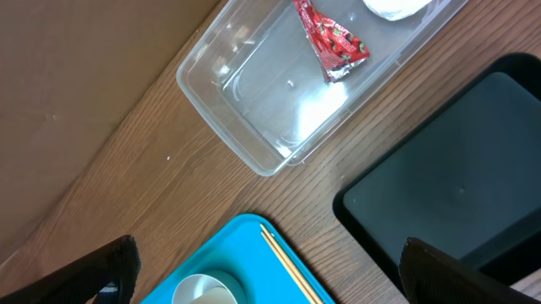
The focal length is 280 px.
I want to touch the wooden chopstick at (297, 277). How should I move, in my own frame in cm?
Head 4.2 cm to the right, 26.5 cm down and 21.7 cm forward.
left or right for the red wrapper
Going by the photo, right.
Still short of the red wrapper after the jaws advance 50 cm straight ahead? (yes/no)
No
